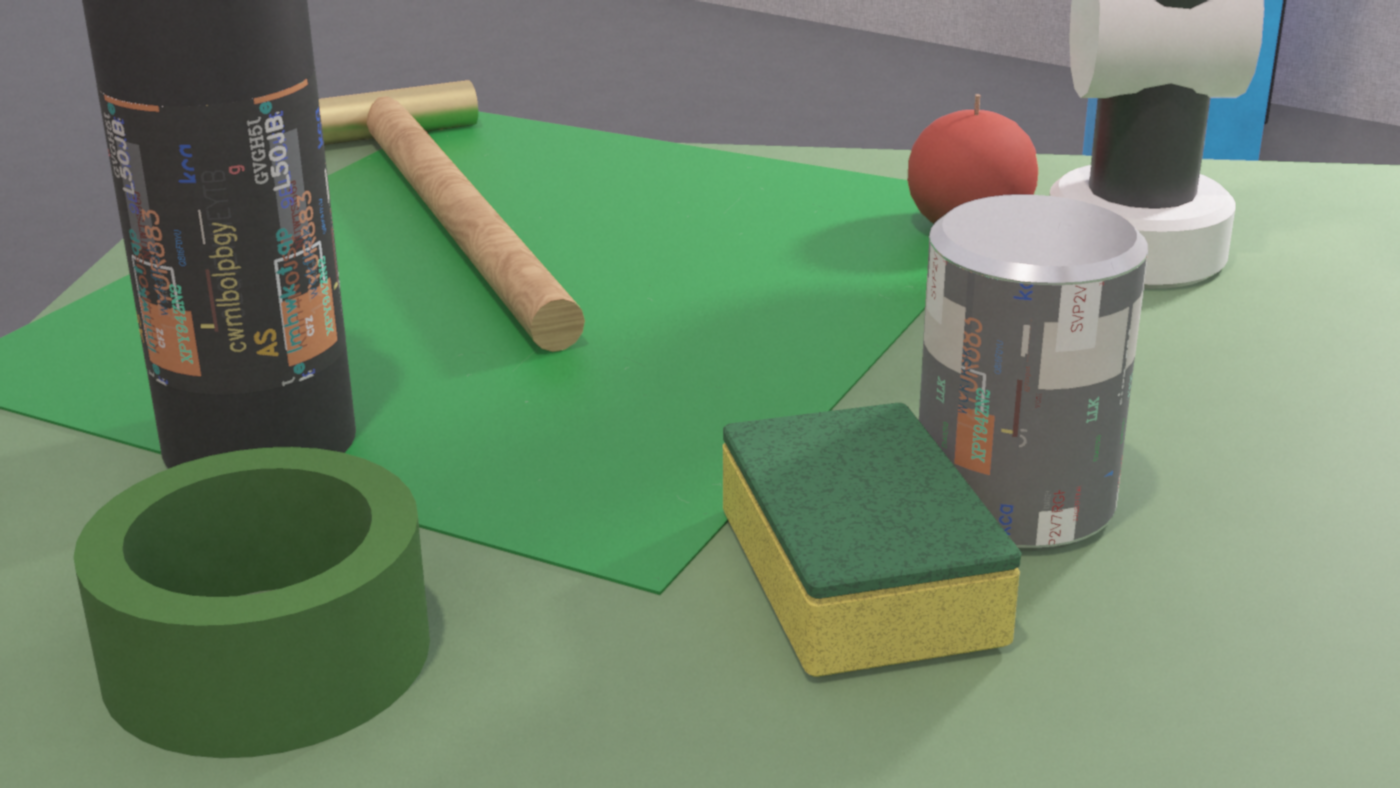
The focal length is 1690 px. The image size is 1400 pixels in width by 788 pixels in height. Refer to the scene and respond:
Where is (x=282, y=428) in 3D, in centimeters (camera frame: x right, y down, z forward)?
(-15.7, 1.3, 63.8)

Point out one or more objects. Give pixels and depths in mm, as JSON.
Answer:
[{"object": "sponge", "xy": [867, 539], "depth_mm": 540}]

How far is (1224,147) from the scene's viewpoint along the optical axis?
216.5 cm

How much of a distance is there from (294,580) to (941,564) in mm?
223

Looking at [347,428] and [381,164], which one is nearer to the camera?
[347,428]

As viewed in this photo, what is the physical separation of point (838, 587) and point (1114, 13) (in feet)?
1.180

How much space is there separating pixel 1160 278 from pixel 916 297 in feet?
0.382

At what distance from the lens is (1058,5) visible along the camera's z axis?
3.491 metres

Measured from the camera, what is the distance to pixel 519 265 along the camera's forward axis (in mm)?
769

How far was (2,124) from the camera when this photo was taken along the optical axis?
3.236 m

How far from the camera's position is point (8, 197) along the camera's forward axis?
288.4 cm

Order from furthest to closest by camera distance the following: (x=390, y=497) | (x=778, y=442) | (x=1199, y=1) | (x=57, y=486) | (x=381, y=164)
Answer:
(x=381, y=164)
(x=1199, y=1)
(x=57, y=486)
(x=778, y=442)
(x=390, y=497)

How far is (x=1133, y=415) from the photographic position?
694 mm

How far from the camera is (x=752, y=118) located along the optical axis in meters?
3.239

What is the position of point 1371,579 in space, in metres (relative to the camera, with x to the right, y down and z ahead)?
(0.232, 0.064, 0.586)

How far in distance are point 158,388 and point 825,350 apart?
28.2cm

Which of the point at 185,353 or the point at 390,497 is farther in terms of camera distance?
the point at 185,353

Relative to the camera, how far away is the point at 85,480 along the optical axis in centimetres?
65.2
